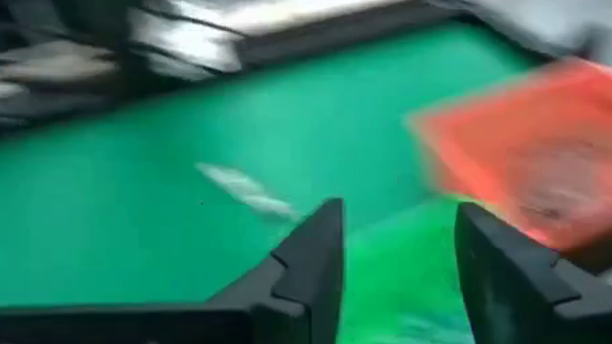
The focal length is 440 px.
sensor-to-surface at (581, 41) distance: 38.9 cm
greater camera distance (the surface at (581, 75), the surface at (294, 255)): The surface at (581, 75)
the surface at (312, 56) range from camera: 45.5 cm
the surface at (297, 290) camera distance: 6.6 cm
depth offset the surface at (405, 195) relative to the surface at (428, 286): 5.2 cm
